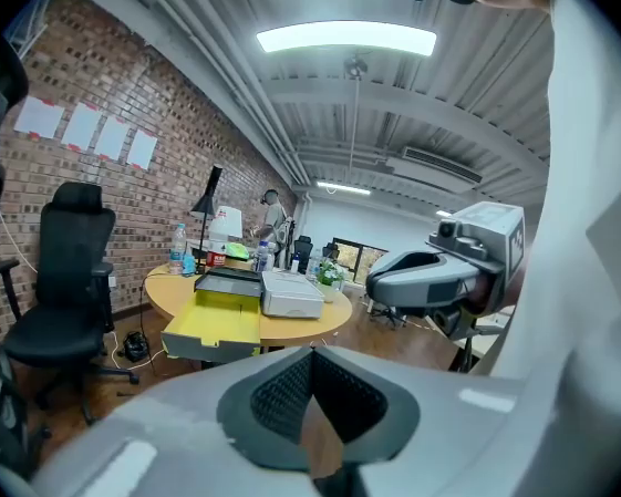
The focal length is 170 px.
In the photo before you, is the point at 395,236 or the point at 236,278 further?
the point at 395,236

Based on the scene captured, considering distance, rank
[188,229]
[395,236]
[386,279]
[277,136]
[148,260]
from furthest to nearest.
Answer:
[395,236] → [277,136] → [188,229] → [148,260] → [386,279]

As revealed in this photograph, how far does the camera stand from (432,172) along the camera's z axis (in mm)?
1964

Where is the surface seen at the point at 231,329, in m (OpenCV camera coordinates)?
(-0.195, 0.200, 0.363)

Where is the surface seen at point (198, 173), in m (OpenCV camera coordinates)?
(-1.167, -0.811, 1.489)

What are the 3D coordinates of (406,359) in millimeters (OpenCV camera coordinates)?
(1101, 1235, 1517)

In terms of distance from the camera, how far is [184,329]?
0.298m

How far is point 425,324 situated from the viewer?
261.3 cm

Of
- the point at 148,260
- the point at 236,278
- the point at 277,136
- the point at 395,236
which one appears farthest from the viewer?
the point at 395,236

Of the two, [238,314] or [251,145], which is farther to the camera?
[251,145]

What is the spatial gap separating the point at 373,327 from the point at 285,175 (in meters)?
3.184

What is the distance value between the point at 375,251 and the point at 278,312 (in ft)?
12.313

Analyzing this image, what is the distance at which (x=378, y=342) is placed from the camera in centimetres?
180.2

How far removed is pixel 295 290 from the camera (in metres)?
0.539

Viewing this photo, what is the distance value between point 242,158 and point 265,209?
1.107 metres

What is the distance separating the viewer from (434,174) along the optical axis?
1.982 meters

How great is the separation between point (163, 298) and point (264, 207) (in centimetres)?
277.5

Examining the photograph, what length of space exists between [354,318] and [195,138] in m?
3.029

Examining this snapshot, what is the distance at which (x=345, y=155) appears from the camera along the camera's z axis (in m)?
2.476

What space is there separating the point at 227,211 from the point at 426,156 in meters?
2.542

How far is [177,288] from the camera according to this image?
0.475 meters

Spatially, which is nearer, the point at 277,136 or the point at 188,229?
the point at 188,229

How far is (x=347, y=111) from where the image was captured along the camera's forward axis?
181.7cm
